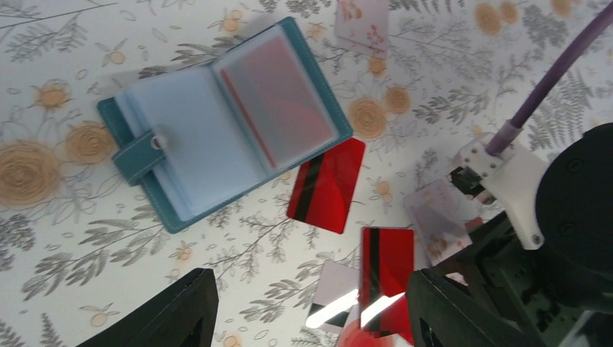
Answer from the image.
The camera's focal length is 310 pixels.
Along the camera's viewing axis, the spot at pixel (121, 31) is 22.6 centimeters out.
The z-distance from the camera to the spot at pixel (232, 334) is 22.7 centimeters.
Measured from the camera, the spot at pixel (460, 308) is 6.7 centimeters away.
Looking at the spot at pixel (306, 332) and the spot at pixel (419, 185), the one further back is the spot at pixel (419, 185).
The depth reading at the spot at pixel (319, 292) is 25.4 centimeters.
